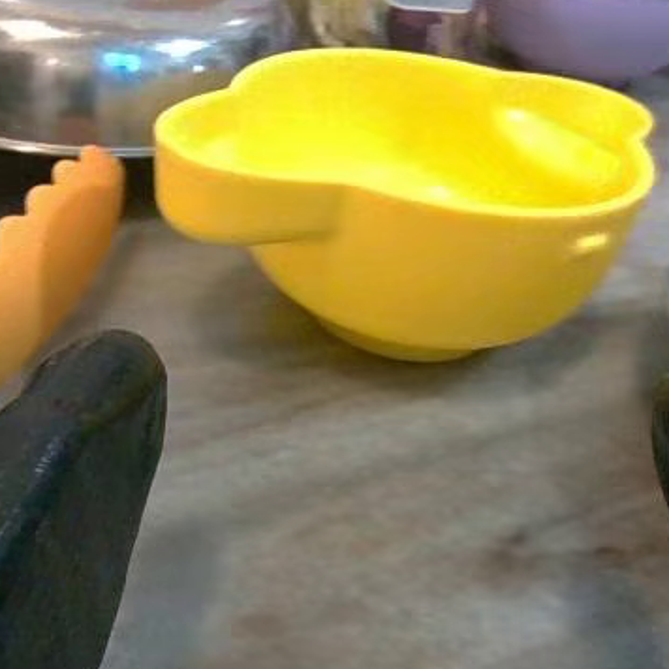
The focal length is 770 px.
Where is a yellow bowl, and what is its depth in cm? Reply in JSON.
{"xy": [408, 196], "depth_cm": 15.2}
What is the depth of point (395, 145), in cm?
23.6
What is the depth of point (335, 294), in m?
0.17
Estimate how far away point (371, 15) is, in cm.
35.9
